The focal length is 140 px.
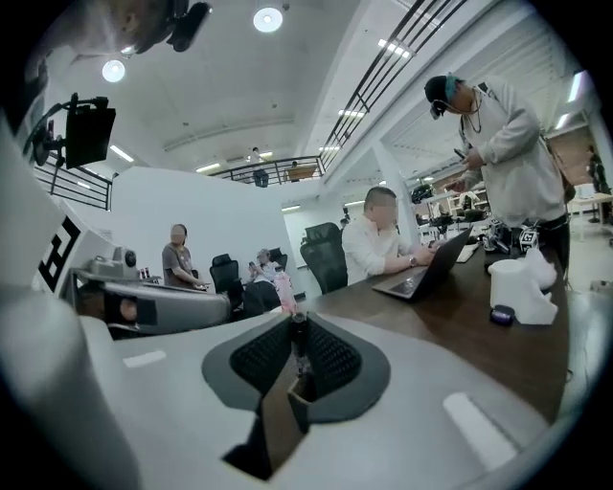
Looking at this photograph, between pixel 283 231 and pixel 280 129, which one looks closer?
pixel 283 231

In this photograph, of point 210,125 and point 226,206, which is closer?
point 226,206

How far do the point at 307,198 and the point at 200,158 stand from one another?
5099 mm

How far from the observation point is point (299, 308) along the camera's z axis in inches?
24.28

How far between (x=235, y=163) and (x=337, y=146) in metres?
4.761

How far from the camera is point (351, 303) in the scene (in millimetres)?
527

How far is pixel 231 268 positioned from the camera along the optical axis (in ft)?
7.341

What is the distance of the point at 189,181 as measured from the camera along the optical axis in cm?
211.4

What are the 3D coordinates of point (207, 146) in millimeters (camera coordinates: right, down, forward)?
(-3916, -3838, 4522)

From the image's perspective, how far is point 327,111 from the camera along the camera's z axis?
406.7 cm

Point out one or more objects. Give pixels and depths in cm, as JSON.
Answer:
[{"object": "pen", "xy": [298, 337], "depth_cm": 9.6}]

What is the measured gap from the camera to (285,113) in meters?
4.196

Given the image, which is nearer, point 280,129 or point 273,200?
point 273,200

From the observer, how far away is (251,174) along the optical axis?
4121 millimetres

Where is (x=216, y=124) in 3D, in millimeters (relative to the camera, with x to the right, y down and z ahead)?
(-3081, -4118, 3754)

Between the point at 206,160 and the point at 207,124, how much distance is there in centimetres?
199.1

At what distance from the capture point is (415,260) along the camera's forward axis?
2.145 ft

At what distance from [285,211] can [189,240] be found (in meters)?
3.235
